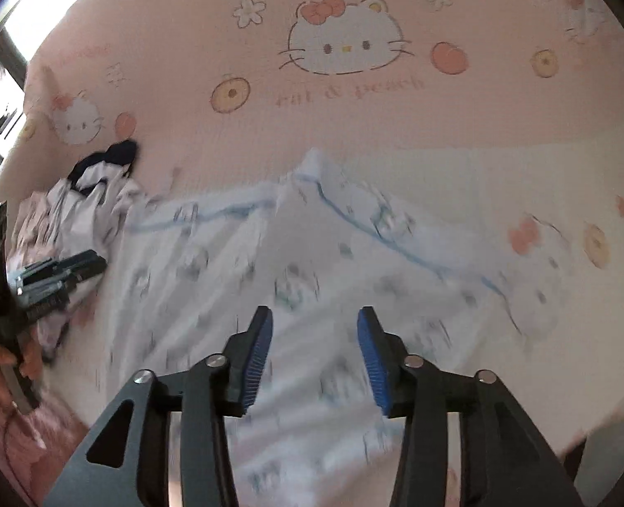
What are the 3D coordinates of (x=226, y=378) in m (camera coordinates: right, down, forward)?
(-0.028, 0.041, 0.072)

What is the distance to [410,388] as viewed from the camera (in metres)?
0.067

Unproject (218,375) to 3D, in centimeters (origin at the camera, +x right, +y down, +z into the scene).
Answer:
(-3.0, 3.9, 7.1)

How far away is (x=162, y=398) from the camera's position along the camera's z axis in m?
0.062

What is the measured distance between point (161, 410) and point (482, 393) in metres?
0.101

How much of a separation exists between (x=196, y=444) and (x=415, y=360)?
0.070m

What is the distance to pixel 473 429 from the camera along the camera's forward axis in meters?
0.048

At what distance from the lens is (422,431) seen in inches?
1.84

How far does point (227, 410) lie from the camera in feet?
0.209

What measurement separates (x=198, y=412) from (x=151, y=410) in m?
0.018

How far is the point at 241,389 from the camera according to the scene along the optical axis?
2.66 inches

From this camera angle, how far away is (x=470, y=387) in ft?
0.205

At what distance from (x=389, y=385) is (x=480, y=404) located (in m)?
0.030

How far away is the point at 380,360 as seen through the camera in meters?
0.080

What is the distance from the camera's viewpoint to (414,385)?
2.58 inches

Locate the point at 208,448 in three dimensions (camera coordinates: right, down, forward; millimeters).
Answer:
(-24, 45, 43)
